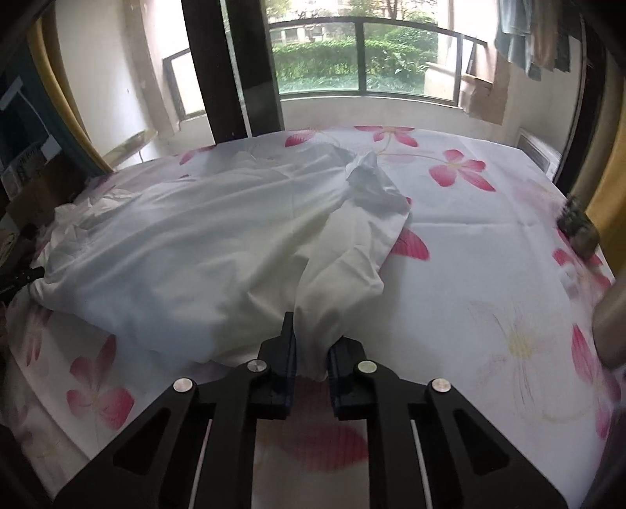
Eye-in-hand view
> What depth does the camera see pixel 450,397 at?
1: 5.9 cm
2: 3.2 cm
1
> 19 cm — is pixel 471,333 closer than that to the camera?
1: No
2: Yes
2
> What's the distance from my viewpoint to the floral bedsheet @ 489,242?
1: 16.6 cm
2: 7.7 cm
1
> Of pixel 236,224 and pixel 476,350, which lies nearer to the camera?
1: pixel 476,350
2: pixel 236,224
1
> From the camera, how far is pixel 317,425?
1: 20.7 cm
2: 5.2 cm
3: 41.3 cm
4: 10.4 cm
4
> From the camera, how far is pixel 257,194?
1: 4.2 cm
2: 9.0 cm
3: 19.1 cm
3
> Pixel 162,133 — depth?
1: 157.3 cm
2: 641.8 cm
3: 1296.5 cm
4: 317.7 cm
1
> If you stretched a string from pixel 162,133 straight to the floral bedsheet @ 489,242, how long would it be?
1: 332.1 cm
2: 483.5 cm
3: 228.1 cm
3
